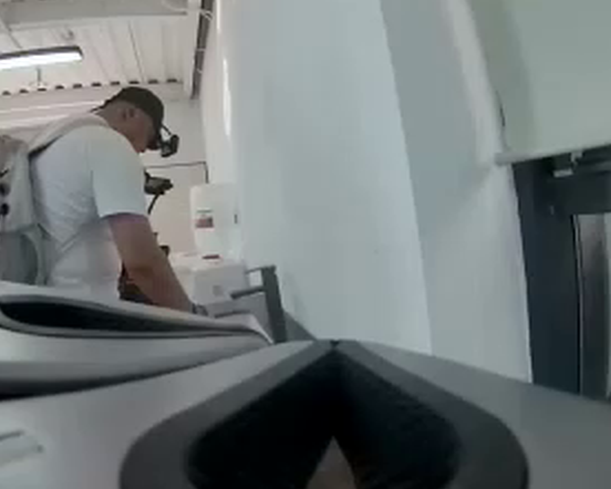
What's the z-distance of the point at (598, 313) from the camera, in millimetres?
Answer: Close to 544 mm.
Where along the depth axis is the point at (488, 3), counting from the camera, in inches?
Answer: Maybe 15.6 in.
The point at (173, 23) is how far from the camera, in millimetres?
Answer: I'd estimate 2606 mm.
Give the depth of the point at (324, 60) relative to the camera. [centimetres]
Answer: That's 58.7 cm.
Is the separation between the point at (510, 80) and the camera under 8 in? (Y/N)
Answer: N
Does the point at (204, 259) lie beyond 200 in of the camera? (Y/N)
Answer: N
